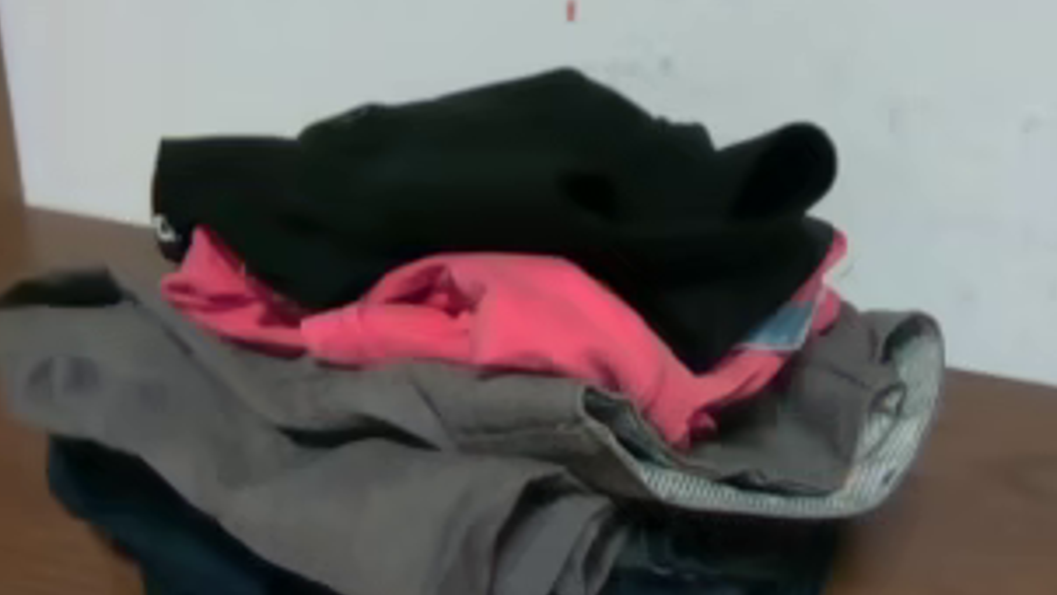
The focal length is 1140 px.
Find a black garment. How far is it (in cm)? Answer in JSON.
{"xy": [530, 162], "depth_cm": 36.4}
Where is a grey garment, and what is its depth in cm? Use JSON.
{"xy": [442, 537], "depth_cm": 29.2}
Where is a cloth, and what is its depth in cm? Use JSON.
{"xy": [512, 313], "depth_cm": 30.6}
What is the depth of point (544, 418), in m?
0.29
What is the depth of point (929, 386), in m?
0.43
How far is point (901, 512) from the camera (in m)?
0.50
